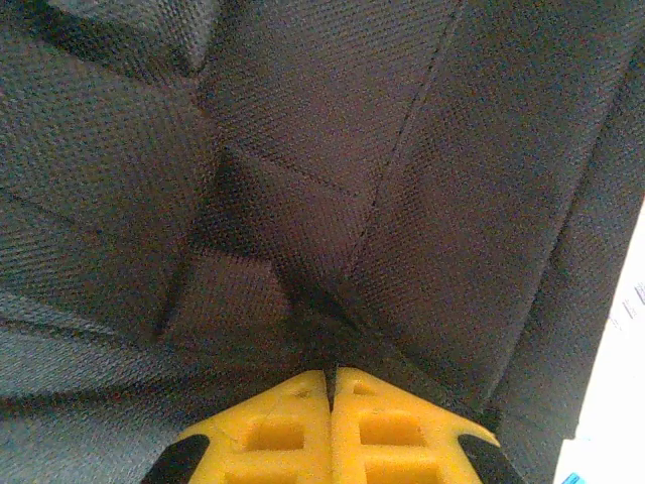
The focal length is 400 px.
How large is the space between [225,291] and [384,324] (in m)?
0.04

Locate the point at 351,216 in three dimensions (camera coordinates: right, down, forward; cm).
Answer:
(0.7, -0.7, 9.0)

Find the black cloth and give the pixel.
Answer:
(333, 132)

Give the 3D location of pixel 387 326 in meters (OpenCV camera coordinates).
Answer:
(0.016, 0.020, 0.098)

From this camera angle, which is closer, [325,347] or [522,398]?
[325,347]

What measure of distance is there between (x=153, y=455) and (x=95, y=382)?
0.02 meters

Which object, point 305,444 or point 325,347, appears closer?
point 305,444

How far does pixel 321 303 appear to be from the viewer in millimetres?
94

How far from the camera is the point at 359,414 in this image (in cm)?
6.9

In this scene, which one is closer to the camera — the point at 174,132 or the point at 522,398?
the point at 174,132

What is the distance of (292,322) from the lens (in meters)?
0.09

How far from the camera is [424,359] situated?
0.10 meters

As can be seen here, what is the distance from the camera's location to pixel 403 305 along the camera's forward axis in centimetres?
9.8

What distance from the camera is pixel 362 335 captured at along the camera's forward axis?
0.319 feet

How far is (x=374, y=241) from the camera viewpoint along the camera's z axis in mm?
94

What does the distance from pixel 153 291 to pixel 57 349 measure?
22mm

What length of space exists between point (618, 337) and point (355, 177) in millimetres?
144

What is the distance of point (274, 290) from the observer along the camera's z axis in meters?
0.09
